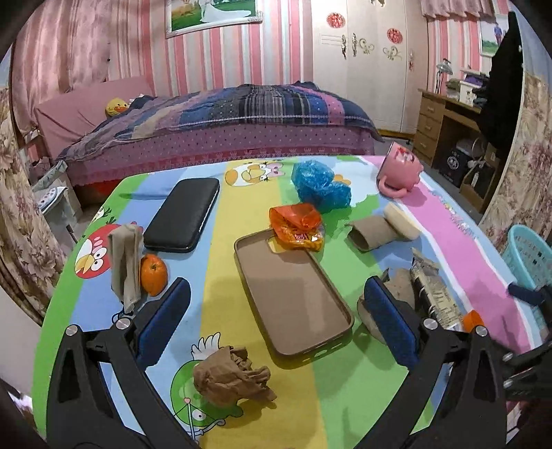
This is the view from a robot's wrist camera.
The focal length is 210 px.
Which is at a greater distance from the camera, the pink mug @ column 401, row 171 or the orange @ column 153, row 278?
the pink mug

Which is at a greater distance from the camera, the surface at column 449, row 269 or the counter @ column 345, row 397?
the surface at column 449, row 269

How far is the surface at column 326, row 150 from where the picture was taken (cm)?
~104.6 cm

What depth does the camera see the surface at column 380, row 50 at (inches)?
~65.1 in

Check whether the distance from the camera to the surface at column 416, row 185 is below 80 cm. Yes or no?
yes

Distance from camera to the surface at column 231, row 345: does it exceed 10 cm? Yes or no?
yes

